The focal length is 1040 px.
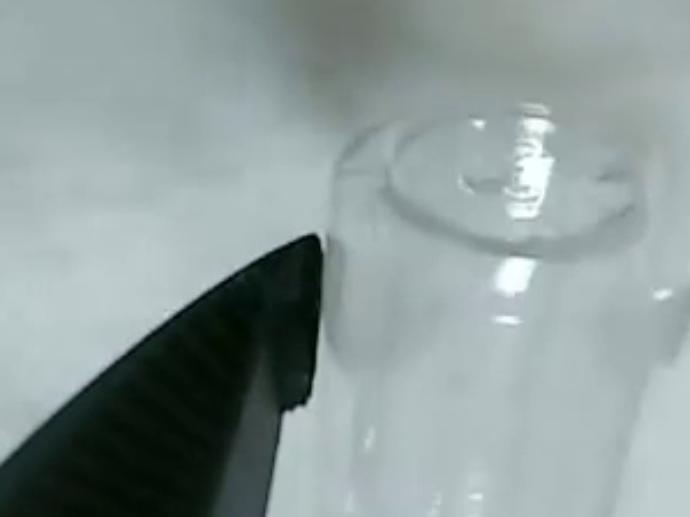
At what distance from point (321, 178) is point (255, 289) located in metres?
0.03

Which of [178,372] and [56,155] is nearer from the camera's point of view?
[178,372]

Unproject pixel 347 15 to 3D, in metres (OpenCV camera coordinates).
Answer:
(0.000, -0.034, 0.141)

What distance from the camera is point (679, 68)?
139 mm

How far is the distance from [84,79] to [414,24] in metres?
0.05

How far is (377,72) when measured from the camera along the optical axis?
5.70 inches

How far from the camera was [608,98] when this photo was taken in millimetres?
143

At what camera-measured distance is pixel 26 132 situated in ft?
0.51

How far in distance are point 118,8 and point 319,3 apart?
2.8 cm

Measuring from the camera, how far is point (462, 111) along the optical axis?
0.15 meters

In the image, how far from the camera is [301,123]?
15.0 cm

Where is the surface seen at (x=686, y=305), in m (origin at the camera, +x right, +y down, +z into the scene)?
(0.051, 0.007, 0.155)

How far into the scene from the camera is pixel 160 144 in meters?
0.15

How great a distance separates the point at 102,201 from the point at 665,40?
0.280ft

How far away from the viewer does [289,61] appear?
5.72 inches

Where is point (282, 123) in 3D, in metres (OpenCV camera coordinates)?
(-0.009, -0.019, 0.150)

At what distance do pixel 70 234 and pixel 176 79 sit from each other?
31mm

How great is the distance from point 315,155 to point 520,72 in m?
0.03

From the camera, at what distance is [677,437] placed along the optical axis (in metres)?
0.17
